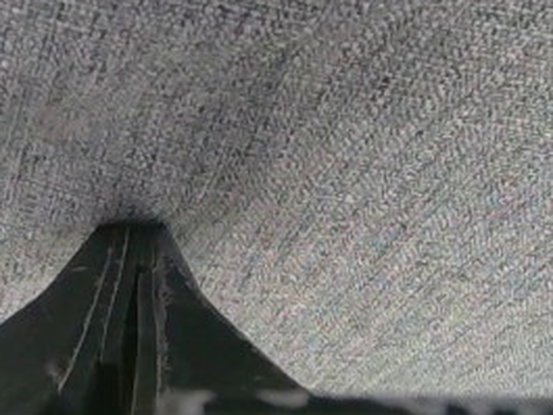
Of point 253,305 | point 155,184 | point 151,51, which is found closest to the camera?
point 151,51

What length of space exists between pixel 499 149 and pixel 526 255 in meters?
0.034

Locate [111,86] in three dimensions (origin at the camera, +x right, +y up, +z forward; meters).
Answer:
(-0.024, 0.017, 0.115)

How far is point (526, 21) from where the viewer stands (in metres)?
0.118

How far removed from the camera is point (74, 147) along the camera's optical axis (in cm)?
12.4

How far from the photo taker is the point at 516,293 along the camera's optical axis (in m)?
0.175

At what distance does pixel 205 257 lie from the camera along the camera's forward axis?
151mm

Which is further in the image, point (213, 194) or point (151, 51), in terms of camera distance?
point (213, 194)

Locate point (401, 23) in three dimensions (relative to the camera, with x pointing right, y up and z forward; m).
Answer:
(0.017, 0.026, 0.115)

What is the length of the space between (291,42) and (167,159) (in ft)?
0.094

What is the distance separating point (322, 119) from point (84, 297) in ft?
0.157

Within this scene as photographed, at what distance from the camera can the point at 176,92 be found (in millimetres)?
118

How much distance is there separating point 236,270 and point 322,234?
18 millimetres

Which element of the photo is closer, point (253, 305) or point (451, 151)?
point (451, 151)

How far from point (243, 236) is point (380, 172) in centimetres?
2.7

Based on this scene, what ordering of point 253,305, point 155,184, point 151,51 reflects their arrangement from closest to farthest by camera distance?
point 151,51 < point 155,184 < point 253,305

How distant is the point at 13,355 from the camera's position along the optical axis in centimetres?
8.2

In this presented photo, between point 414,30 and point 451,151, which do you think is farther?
point 451,151

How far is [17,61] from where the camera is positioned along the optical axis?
0.110 metres

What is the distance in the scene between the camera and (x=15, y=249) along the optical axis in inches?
5.61

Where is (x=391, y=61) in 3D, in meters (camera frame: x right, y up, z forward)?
(0.016, 0.021, 0.120)

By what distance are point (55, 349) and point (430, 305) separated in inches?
4.16

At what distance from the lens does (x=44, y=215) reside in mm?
136
